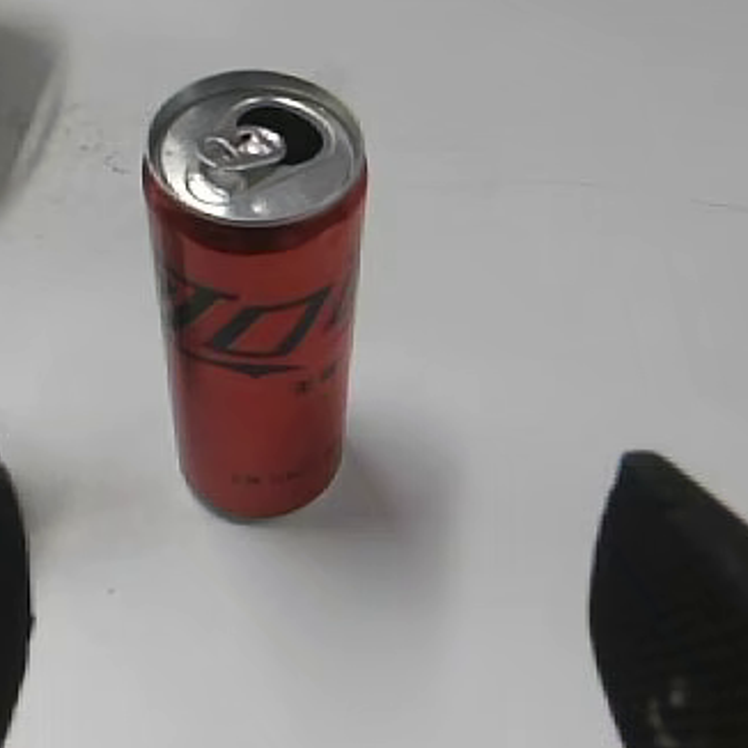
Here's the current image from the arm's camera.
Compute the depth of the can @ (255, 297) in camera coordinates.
About 0.258 metres.
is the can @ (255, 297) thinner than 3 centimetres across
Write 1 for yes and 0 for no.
0
